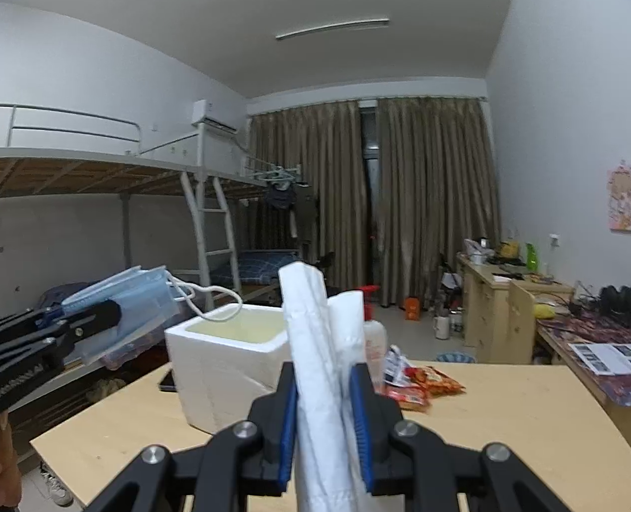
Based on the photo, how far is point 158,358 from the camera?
1733mm

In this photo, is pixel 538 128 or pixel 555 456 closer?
pixel 555 456

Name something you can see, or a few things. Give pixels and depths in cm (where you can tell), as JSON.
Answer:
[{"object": "light wooden table", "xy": [513, 442]}, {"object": "folded white paper tissue", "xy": [324, 402], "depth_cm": 9.8}, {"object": "open white foam box", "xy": [224, 367], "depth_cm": 34.0}]

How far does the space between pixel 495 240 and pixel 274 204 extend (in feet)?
8.34

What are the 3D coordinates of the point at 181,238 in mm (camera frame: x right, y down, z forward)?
(-1453, -223, 3101)

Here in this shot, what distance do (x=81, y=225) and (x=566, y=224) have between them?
11.479 ft

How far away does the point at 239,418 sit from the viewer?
0.34m

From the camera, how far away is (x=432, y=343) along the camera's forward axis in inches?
98.33

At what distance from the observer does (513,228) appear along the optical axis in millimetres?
2629

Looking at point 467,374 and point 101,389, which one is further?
point 101,389

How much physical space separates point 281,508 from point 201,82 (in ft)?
13.48

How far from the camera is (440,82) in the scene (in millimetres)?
3300

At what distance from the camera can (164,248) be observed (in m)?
2.86

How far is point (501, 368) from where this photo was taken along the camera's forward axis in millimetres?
535

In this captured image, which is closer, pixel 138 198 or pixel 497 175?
pixel 138 198

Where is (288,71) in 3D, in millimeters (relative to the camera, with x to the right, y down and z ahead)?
(-361, -2411, 3448)

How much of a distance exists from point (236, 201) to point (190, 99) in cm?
155.4

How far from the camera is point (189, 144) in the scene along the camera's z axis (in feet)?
10.35
